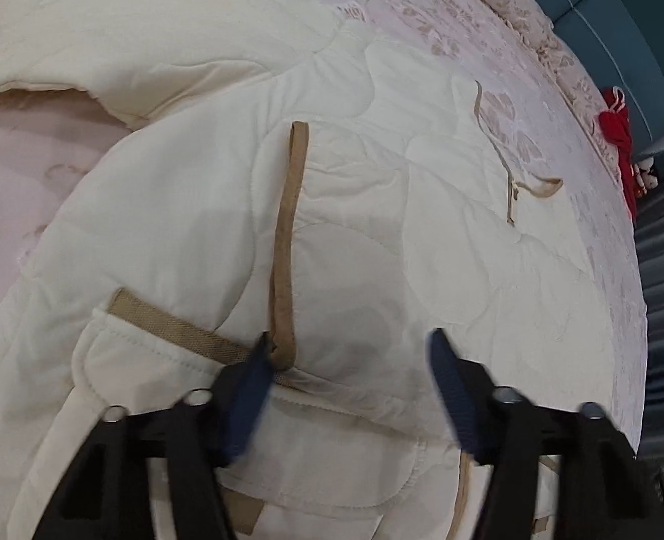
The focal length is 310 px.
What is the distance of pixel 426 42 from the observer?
31.4cm

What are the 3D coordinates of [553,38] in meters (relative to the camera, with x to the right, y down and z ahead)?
(0.841, -0.886, 0.720)

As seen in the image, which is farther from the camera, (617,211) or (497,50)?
(617,211)

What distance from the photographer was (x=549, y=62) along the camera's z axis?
2.463 feet

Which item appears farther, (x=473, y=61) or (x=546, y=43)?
(x=546, y=43)

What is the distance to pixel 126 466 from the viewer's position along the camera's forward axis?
51mm

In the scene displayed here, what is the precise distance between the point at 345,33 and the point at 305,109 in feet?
0.353

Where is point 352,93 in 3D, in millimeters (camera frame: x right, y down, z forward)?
(12, -112, 176)

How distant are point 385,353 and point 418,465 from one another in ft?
0.220

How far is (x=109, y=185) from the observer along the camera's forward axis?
3.90 inches

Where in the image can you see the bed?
(7, 208)

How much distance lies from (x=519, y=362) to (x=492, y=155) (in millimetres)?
193

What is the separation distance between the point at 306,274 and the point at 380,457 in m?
0.092

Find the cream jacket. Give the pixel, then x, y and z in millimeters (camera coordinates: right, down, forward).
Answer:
[352,239], at (10, -14, 146)

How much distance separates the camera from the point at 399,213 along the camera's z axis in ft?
0.541

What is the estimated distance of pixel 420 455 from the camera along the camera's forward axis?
0.453ft

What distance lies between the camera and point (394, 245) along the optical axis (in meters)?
0.158

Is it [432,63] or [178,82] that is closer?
[178,82]

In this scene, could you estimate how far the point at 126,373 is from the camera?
90mm
